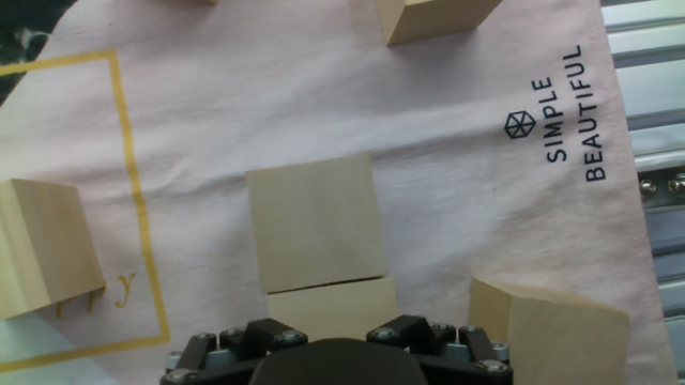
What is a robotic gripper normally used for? A robotic gripper is normally used for grasping, holding and releasing objects.
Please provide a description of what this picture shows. The picture shows a black gripper above several plain wooden blocks resting on a pale pink cloth with printed text and yellow lines.
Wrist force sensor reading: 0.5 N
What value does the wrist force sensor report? 0.5 N
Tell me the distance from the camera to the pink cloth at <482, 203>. 29.1 cm
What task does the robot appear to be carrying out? Manipulating wooden blocks
